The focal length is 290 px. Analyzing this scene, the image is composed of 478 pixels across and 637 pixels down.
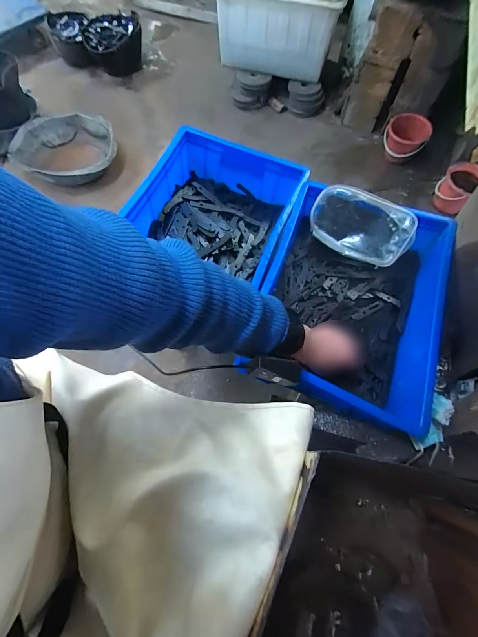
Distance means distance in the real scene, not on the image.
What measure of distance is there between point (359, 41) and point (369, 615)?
2796 millimetres

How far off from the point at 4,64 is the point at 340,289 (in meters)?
2.129

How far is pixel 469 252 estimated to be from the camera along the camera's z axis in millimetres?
491

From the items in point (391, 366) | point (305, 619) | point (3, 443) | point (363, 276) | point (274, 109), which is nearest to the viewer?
point (3, 443)

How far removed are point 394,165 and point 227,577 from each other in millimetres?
2094

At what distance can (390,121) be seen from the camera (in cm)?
164.7

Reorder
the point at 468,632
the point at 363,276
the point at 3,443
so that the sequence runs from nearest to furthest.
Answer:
the point at 3,443
the point at 468,632
the point at 363,276

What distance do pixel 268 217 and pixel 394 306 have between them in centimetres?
34.8

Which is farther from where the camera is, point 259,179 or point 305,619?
point 259,179

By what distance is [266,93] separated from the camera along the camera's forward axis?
186.5 cm

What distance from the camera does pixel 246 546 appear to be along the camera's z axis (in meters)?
0.299

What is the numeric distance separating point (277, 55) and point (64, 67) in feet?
4.948

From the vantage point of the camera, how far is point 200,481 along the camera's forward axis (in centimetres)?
30.6

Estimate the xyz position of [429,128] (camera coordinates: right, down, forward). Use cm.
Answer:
(100.3, -99.9, 152.7)

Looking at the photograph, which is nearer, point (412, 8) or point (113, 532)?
point (113, 532)

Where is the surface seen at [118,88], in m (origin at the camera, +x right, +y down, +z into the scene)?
(-0.813, -1.559, 1.966)

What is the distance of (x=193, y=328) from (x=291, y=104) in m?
2.150

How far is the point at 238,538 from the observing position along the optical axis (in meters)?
0.302

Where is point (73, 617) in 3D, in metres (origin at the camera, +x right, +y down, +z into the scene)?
(-0.169, 0.305, 0.297)

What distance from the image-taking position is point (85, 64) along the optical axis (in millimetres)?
2023

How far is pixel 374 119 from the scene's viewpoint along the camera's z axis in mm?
1689

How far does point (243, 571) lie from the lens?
0.291m

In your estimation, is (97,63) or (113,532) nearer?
(113,532)
